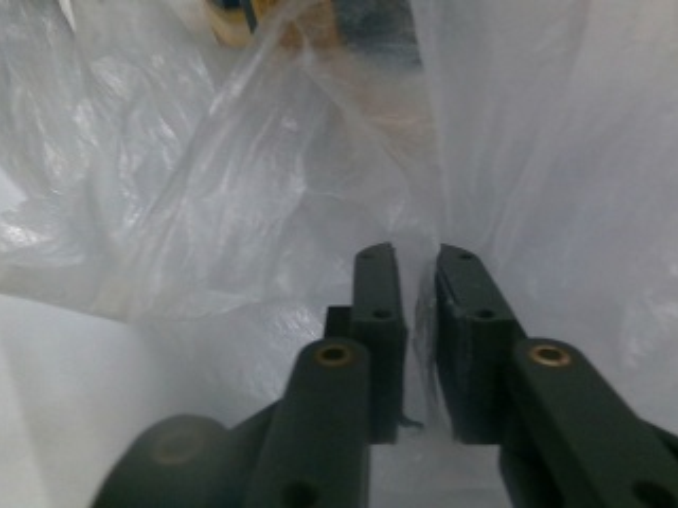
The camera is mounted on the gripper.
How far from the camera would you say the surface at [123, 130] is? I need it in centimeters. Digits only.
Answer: 19
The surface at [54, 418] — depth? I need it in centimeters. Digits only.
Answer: 14
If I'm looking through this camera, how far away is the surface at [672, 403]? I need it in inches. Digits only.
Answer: 4
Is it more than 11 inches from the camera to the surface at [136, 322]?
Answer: No.
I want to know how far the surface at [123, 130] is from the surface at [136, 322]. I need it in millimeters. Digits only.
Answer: 96
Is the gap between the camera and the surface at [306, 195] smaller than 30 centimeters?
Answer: Yes.
